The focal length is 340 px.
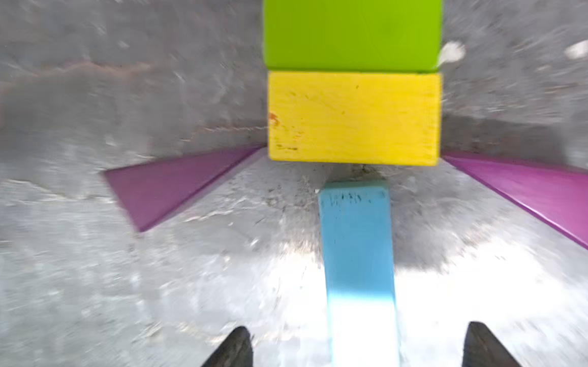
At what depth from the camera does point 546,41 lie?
0.12m

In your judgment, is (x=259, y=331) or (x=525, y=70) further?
(x=259, y=331)

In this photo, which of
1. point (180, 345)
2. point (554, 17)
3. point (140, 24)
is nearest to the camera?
point (554, 17)

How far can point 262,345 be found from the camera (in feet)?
0.56

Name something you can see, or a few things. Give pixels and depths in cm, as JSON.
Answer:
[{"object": "yellow block", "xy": [352, 115], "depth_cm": 11.5}, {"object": "floor", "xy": [81, 340], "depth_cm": 19.4}, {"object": "blue bar", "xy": [361, 288], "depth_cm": 14.0}]

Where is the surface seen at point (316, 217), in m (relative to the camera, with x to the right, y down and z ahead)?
(0.011, 0.014, 0.154)

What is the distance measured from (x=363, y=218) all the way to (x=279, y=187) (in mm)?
41

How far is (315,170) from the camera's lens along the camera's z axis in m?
0.15

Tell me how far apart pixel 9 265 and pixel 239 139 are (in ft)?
0.43

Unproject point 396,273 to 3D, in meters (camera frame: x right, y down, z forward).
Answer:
(0.046, 0.037, 0.149)

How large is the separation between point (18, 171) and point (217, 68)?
0.353ft

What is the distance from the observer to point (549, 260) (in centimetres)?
13.2

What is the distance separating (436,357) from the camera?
0.496 feet

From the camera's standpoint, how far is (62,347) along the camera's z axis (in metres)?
0.20

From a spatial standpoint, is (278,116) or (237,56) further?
(237,56)

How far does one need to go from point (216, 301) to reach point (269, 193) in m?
0.06

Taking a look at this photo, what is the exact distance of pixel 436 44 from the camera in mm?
104

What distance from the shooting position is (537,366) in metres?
0.14
